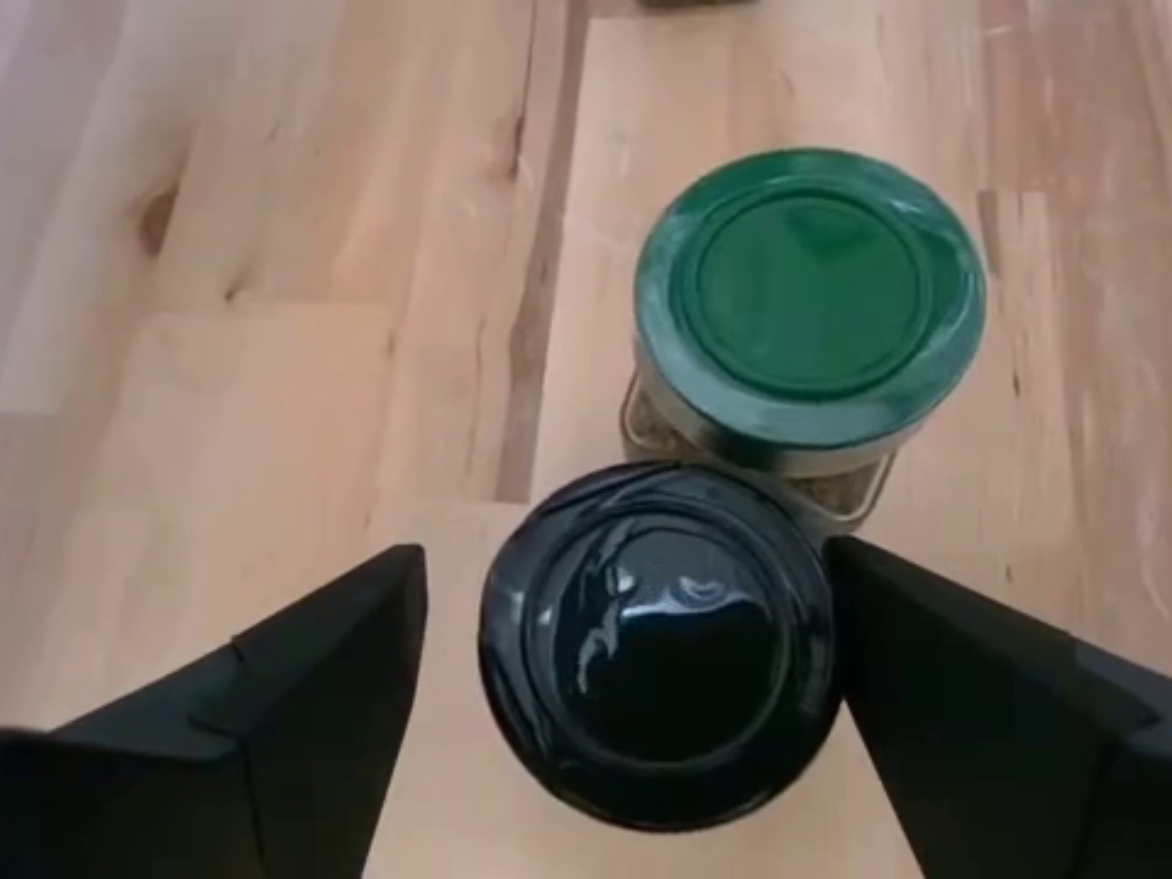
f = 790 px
How far does the dark-lidded jar located at <660, 640> lie from the point of view of this shot? Answer: Looks like 0.092 m.
How far does the green-lidded oregano jar located at <816, 294> lie from the point of view of this shot? Answer: Looks like 0.102 m.
The dark-lidded jar located at <660, 640> — how wide is it in reality? Answer: Best guess: 0.042 m.
